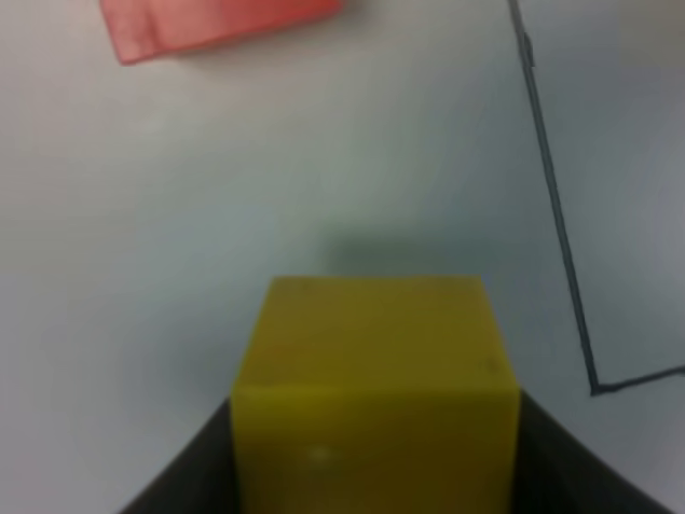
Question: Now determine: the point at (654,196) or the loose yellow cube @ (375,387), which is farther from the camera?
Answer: The farther one is the point at (654,196).

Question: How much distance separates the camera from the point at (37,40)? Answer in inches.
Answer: Roughly 6in.

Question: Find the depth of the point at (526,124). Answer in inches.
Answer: The point at (526,124) sits about 7in away.

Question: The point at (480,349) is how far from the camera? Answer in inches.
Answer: About 4in from the camera.

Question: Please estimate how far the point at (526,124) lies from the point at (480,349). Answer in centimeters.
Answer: The distance is about 8cm.

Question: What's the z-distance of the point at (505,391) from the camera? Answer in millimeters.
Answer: 101mm from the camera.

